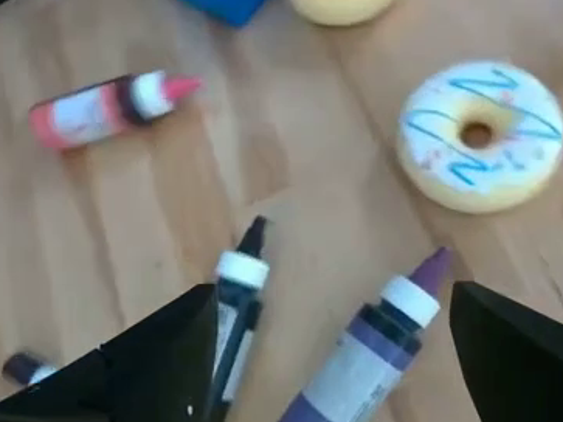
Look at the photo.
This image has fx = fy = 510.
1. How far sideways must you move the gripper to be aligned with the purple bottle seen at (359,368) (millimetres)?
Should be 18 millimetres to the right.
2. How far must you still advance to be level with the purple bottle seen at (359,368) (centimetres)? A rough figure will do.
Looks like 10 centimetres.
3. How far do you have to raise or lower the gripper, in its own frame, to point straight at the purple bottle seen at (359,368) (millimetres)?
The gripper should go 87 millimetres down.
